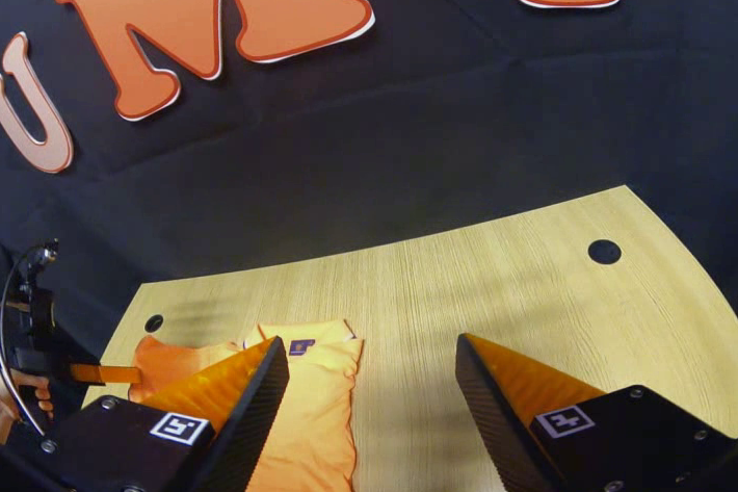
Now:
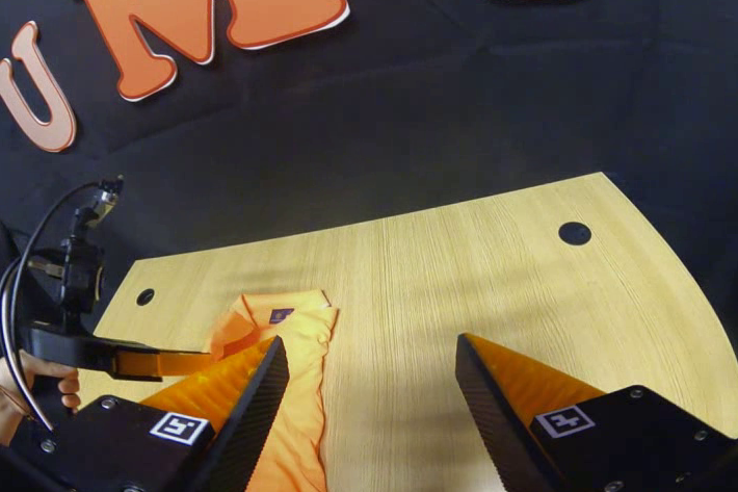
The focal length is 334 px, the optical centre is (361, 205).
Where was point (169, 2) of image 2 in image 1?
[171, 10]
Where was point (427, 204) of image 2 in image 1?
[451, 224]
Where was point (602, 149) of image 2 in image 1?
[626, 162]
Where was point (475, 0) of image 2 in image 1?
[509, 9]
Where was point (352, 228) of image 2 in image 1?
[372, 250]
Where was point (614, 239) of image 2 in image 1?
[642, 254]
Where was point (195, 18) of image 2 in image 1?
[200, 27]
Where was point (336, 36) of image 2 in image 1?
[357, 48]
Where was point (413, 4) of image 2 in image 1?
[442, 13]
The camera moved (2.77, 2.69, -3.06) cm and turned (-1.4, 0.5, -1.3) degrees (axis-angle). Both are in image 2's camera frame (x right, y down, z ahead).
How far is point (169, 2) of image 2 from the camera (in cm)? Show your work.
In image 1: (171, 10)
Lens distortion: too large to triangulate
Depth by eye ≈ 28.9 cm
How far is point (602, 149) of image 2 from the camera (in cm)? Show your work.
In image 1: (626, 162)
Lens distortion: too large to triangulate
Depth by eye ≈ 45.3 cm
